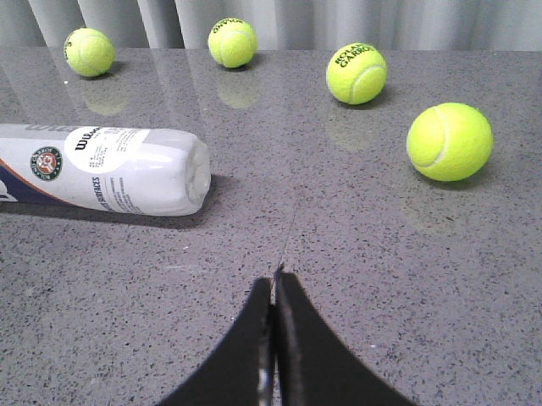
The surface at (34, 326) — depth? Answer in mm. Format: JSON
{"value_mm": 284}

Tell me the distance from the camera to the surface at (231, 160). Answer in mm. Format: JSON
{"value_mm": 418}

Is it the case that the surface at (81, 342) is closer to the camera than the surface at (155, 73)? Format: JSON
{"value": true}

How far away from the viewer does the surface at (36, 74) sit? Answer in mm. Format: JSON
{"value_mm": 678}

Estimate the real-world distance between the surface at (36, 74) and the surface at (81, 342). Answer in mm. Format: JSON
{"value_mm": 565}

Looking at this photo, is the surface at (163, 13) farther from the camera than the surface at (44, 294)? Format: JSON
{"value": true}

